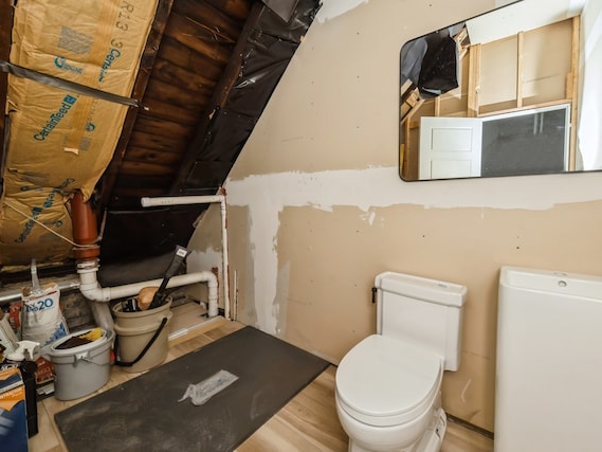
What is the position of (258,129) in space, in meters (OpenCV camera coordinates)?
(-0.30, -0.69, 2.14)

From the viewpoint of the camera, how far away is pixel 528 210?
1129mm

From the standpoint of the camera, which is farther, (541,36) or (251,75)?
(251,75)

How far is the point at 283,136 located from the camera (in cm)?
198

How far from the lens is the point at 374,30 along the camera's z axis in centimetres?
150

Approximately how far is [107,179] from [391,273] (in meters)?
1.83

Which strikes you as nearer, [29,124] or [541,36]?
[541,36]

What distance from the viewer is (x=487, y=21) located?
1.19 meters

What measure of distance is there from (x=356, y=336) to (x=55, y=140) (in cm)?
195

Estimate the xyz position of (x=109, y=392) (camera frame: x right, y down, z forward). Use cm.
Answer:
(-104, 91, 166)

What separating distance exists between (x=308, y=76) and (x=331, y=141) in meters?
0.45

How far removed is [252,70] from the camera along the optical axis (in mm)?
1803

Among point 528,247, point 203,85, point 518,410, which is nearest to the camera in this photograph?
point 518,410

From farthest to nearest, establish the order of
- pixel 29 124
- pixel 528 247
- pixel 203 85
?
pixel 203 85 > pixel 29 124 > pixel 528 247

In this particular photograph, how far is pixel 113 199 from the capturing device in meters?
2.12

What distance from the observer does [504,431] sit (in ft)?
3.24

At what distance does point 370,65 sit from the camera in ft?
5.02

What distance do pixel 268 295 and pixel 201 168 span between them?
106 centimetres

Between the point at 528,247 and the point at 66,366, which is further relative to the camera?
the point at 66,366

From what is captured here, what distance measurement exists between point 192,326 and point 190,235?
0.87 meters

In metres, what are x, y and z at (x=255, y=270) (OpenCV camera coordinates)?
(-0.34, 0.34, 2.28)

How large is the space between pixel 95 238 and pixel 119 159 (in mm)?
602

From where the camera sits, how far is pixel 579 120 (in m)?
1.02
